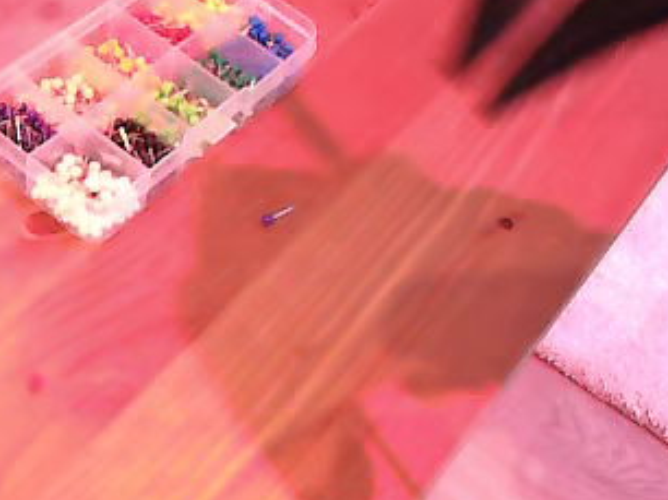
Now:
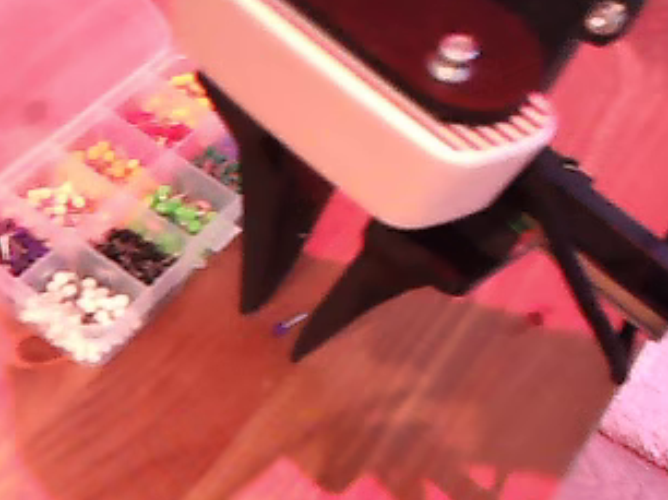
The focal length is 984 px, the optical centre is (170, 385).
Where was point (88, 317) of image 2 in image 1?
[93, 196]
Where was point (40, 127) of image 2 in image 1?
[55, 23]
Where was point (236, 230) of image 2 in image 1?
[233, 125]
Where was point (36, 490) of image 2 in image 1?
[39, 345]
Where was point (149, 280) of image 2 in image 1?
[150, 164]
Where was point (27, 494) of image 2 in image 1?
[31, 348]
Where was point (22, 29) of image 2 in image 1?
out of view
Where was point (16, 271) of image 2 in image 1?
[28, 149]
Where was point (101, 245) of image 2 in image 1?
[108, 132]
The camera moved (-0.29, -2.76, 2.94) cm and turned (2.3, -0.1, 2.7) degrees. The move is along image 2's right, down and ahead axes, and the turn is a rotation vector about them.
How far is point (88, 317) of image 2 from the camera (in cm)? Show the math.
Same point in image 1: (93, 196)
Lens distortion: small
With the camera's turn undone = (93, 196) rotated by (-2.3, 0.1, -2.7) degrees = (87, 240)
Shift in y = 240 - 317 = -77 px
Pixels from centre = 240 - 385 = -145 px
Depth = (focal length × move down - pixels from centre × move ahead) / shift = (984 × (-2.76) - (-145) × 2.94) / (-77) = (-2715.84 - (-426.3)) / (-77) = -2289.54 / (-77) = 29.7 cm
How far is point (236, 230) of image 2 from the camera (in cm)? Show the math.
Same point in image 1: (233, 125)
Lens distortion: small
With the camera's turn undone = (233, 125) rotated by (-2.3, 0.1, -2.7) degrees = (223, 164)
Shift in y = 164 - 230 = -66 px
Pixels from centre = 164 - 385 = -221 px
Depth = (focal length × move down - pixels from centre × move ahead) / shift = (984 × (-2.76) - (-221) × 2.94) / (-66) = (-2715.84 - (-649.74)) / (-66) = -2066.1 / (-66) = 31.3 cm
